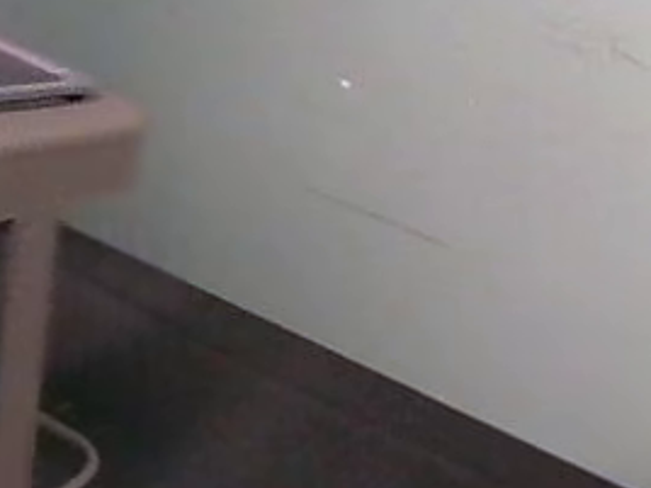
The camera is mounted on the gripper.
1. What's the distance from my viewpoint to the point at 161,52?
81.2 cm.
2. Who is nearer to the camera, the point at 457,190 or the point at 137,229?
The point at 457,190.
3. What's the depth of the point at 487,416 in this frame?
76.3 cm.
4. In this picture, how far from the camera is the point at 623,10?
63.5 cm.
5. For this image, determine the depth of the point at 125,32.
82.3 cm.
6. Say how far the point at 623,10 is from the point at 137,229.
45.2 cm.
